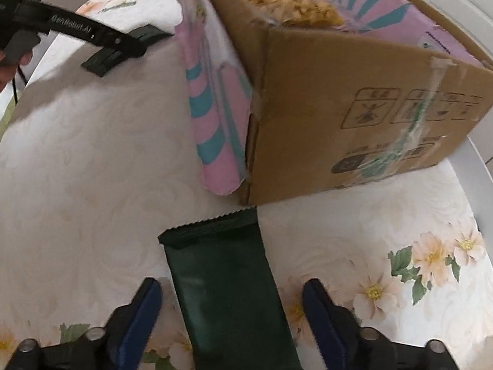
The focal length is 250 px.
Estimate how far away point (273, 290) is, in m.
0.114
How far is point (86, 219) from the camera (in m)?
0.135
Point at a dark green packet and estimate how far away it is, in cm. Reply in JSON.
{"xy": [244, 350], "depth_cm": 10.1}
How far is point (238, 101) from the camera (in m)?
0.076
